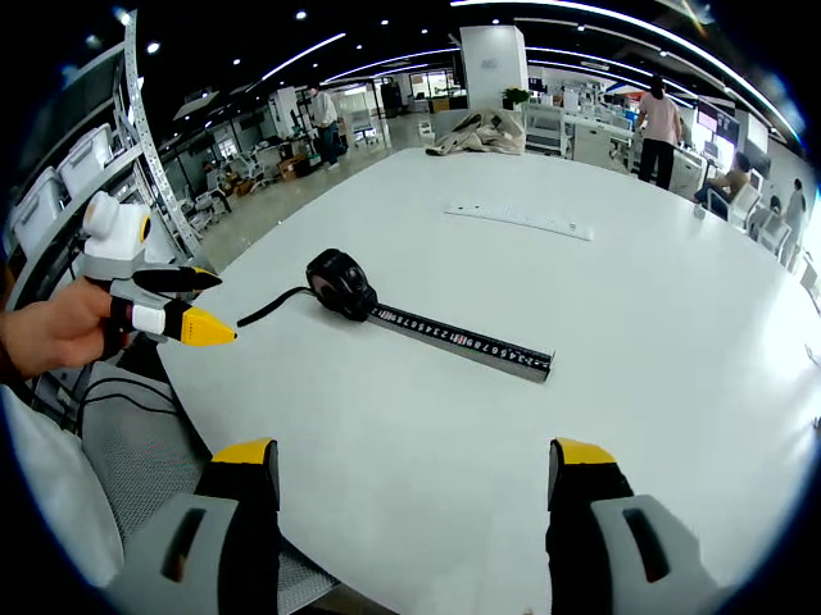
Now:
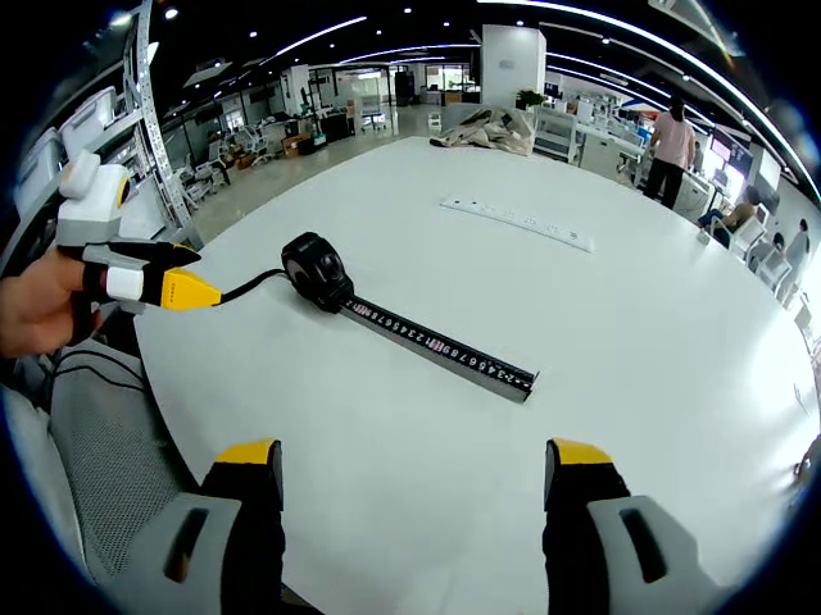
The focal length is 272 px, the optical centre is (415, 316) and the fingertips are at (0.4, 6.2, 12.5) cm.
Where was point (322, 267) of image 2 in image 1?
[348, 279]
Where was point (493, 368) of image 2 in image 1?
[513, 354]
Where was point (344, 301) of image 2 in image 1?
[370, 309]
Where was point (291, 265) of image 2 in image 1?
[317, 281]
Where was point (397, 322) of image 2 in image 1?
[421, 323]
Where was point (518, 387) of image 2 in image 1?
[538, 368]
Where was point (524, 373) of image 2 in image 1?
[541, 355]
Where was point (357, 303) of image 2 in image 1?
[382, 309]
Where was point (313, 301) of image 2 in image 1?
[340, 312]
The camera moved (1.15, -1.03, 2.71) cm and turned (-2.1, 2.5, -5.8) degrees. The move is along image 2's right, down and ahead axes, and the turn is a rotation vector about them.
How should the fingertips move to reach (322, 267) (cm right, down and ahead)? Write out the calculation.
In image 1: (348, 279)
Lens distortion: too large to triangulate
Estimated depth ≈ 27.9 cm
Right of the camera ≈ -10.0 cm
Down from the camera ≈ -5.3 cm
Offset = (right, down, depth) - fingertips = (-10.0, -5.3, 27.9) - (0.4, 6.2, 12.5) = (-10.4, -11.5, 15.4) cm
Between the fingers? no
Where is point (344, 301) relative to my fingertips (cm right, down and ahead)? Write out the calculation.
In image 1: (370, 309)
Lens distortion: small
With the camera's turn undone = (370, 309) rotated by (2.1, -2.5, 5.8) degrees = (359, 294)
Disparity in x = 359 - 344 = 15 px
Pixels from centre = 359 - 415 = -56 px
Depth = (focal length * move right - pixels from centre * move ahead) / disparity = (272 * 1.15 - (-56) * 2.71) / 15 = (312.8 - (-151.76)) / 15 = 464.56 / 15 = 31.0 cm
Right of the camera ≈ -8.3 cm
Down from the camera ≈ -1.7 cm
Offset = (right, down, depth) - fingertips = (-8.3, -1.7, 31.0) - (0.4, 6.2, 12.5) = (-8.7, -7.9, 18.5) cm
Between the fingers? no
